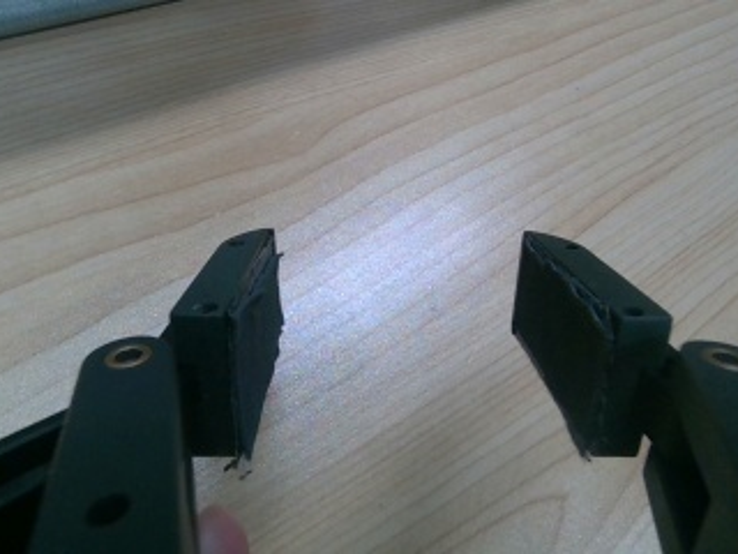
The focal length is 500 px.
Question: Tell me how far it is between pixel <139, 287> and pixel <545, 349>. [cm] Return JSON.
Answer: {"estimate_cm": 9.8}

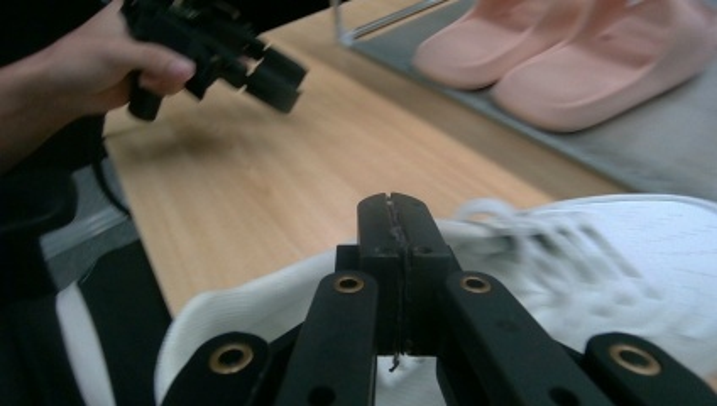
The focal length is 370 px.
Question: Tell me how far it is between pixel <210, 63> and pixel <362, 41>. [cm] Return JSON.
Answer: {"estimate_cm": 25.2}

